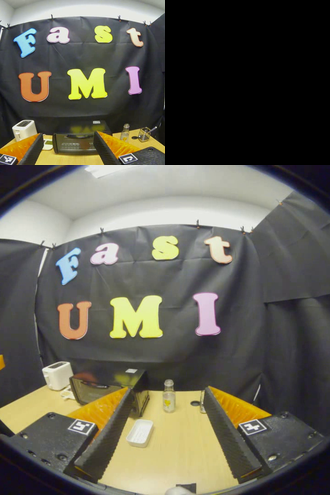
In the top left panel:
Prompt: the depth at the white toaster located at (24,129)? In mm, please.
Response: 530

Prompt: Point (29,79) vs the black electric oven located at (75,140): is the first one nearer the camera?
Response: No.

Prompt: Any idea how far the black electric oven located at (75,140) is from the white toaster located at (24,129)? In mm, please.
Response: 338

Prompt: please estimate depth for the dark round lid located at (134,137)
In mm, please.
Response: 607

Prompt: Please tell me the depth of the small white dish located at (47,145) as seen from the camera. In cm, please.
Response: 54.4

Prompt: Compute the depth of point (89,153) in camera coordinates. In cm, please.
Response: 46.8

